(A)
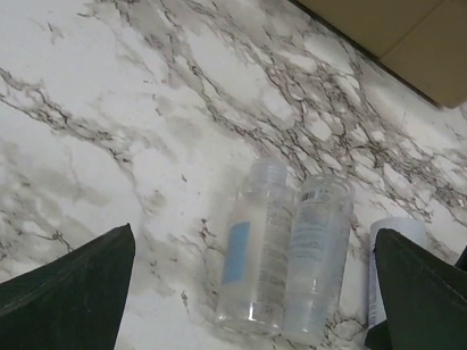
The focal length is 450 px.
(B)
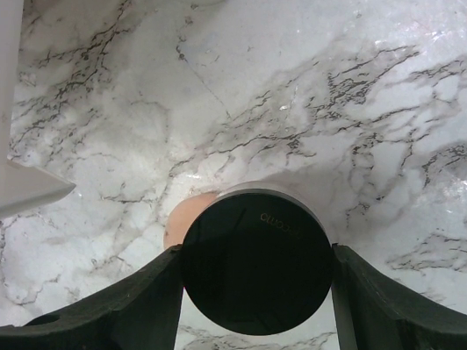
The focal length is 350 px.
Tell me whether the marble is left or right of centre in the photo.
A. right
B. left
A
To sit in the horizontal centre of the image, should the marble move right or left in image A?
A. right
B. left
A
